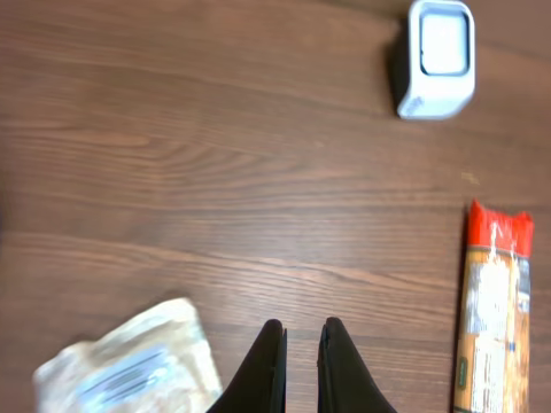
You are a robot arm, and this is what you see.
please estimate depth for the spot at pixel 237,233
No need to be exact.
Approx. 42 cm.
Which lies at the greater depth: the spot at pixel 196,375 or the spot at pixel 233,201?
The spot at pixel 233,201.
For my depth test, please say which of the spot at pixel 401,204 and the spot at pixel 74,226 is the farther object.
The spot at pixel 401,204.
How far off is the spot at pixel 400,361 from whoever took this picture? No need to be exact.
Approx. 41 cm.
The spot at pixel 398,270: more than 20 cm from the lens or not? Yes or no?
Yes.
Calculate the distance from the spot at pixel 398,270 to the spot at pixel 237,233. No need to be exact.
Approx. 20 cm.
